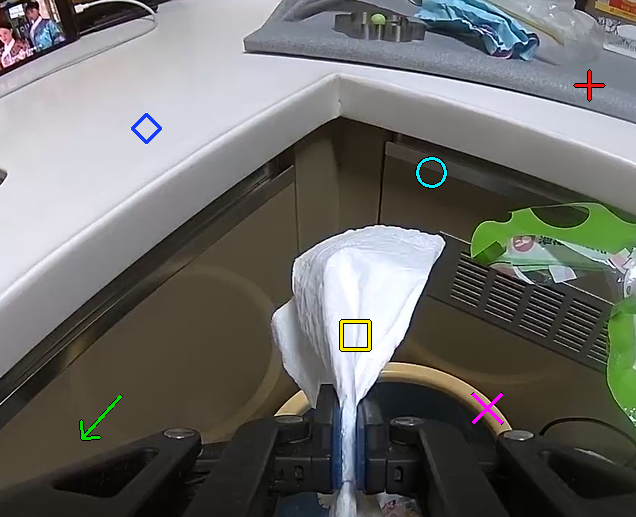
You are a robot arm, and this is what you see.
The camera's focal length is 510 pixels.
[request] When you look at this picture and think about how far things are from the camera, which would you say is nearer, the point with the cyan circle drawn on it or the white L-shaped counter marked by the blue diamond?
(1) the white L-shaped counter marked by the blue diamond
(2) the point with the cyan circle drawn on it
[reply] 1
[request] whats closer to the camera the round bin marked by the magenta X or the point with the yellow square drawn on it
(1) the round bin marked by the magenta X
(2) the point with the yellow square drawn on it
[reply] 2
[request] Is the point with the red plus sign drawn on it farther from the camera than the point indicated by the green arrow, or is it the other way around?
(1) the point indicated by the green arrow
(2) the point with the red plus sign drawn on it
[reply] 2
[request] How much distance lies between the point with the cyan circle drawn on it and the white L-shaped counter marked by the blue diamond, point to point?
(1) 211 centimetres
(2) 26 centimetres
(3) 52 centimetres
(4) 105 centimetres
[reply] 2
